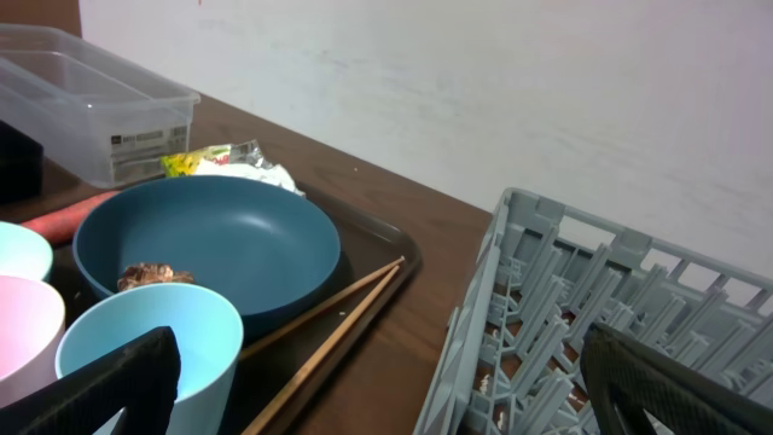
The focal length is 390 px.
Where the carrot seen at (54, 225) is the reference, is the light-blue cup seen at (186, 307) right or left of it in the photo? right
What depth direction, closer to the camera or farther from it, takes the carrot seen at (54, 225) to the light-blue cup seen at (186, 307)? closer
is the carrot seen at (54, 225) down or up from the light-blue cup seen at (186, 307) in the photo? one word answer up
